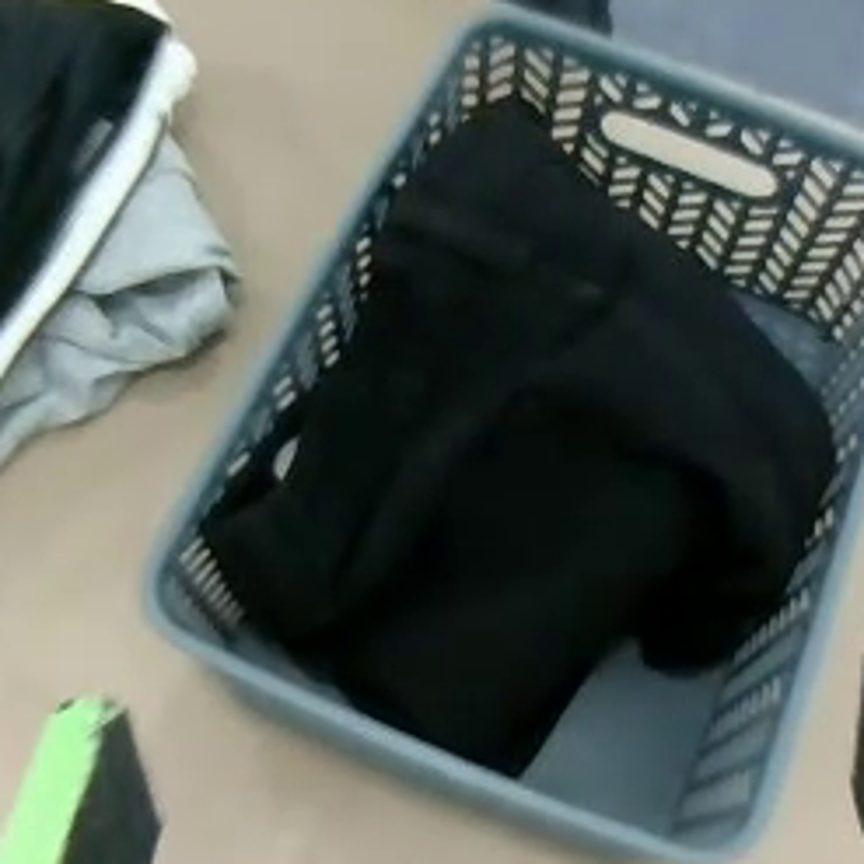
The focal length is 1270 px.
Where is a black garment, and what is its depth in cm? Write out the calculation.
Pixel: (554, 463)
Edge pixels: (341, 684), (700, 268)
Apparent size = sqrt((700 - 341)**2 + (684 - 268)**2) = 549 px
Actual size ~ 20.5 cm
Distance from the camera = focal length * actual size / apparent size = 1270 * 20.5 / 549 = 47.4 cm
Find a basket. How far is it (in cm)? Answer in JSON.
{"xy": [666, 767], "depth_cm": 51.8}
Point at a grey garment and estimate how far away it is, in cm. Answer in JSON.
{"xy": [152, 299], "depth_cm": 55.9}
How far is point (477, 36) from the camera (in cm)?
53.5
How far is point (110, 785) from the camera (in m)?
0.121
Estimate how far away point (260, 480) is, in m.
0.464
